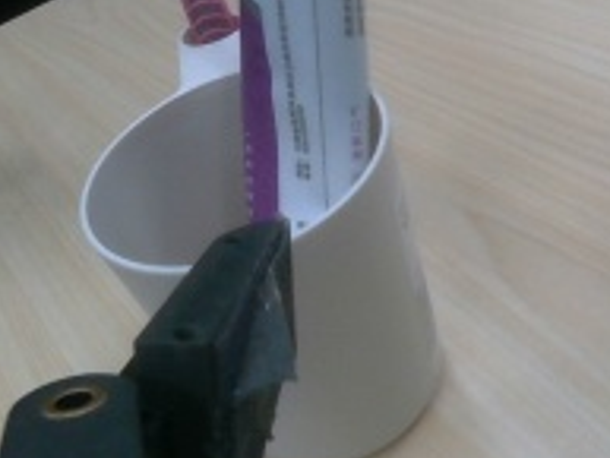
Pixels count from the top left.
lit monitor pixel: not in view
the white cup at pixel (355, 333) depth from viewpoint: 0.17 metres
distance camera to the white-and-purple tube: 0.16 metres
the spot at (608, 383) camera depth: 0.20 metres
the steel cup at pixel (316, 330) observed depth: not in frame
